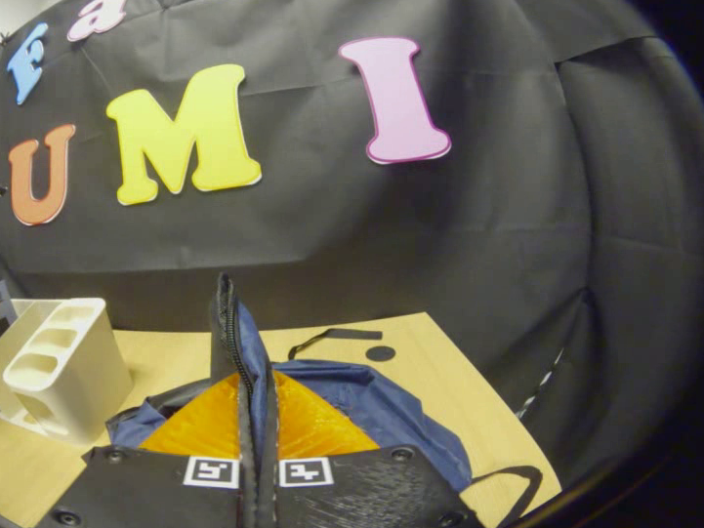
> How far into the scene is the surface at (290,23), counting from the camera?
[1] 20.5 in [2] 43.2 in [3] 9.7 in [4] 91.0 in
[1]
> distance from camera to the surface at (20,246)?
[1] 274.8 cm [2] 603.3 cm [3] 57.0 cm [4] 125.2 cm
[3]
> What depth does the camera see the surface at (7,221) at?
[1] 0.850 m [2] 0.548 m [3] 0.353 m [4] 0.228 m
[2]
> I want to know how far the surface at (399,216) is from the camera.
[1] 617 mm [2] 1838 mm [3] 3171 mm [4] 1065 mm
[1]
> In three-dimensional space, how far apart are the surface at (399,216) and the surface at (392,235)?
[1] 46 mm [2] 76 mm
[1]
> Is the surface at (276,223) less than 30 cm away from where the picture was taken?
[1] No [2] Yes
[1]
